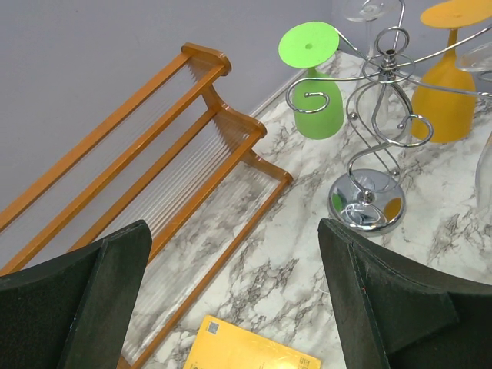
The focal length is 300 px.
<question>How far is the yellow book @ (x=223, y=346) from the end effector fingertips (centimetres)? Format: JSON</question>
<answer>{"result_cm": 44.9}</answer>
